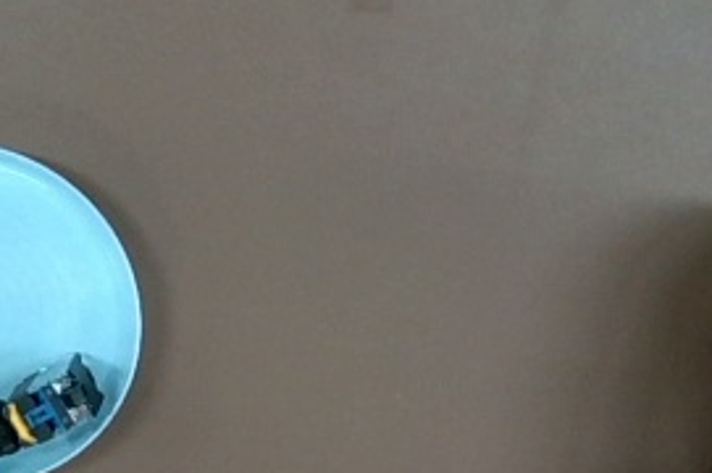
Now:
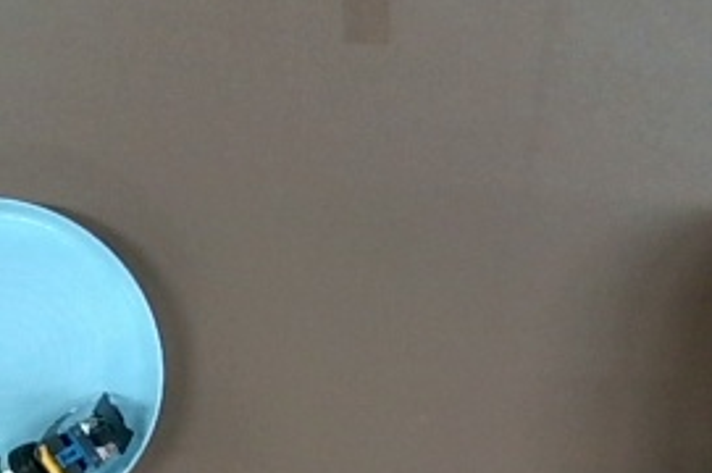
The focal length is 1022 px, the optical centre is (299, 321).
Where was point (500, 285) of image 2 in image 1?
[486, 266]
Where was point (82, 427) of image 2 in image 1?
[54, 386]
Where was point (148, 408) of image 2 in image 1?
[122, 371]
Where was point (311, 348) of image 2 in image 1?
[292, 319]
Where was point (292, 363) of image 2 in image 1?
[272, 334]
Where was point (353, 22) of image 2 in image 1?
out of view
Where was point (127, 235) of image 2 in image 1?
[110, 192]
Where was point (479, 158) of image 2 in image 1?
[474, 138]
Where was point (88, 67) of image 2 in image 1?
[80, 15]
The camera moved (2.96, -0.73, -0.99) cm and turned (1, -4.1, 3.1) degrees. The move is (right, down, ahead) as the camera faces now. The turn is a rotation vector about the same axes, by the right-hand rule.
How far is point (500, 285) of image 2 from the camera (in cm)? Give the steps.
Match in image 1: (486, 266)
Lens distortion: small
Corrected for the turn = (486, 266) rotated by (-1, 4.1, -3.1) degrees = (560, 271)
Disparity in x = 560 − 500 = 60 px
Pixels from centre = 560 − 299 = 261 px
Depth = (focal length × move right − pixels from centre × move ahead) / disparity = (1022 × 2.96 − 261 × (-0.99)) / 60 = (3025.12 − (-258.39)) / 60 = 3283.51 / 60 = 54.7 cm
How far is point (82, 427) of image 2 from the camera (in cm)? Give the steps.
Match in image 1: (54, 386)
Lens distortion: small
Corrected for the turn = (54, 386) rotated by (-1, 4.1, -3.1) degrees = (134, 414)
Disparity in x = 134 − 82 = 52 px
Pixels from centre = 134 − 299 = -165 px
Depth = (focal length × move right − pixels from centre × move ahead) / disparity = (1022 × 2.96 − (-165) × (-0.99)) / 52 = (3025.12 − 163.35) / 52 = 2861.77 / 52 = 55.0 cm
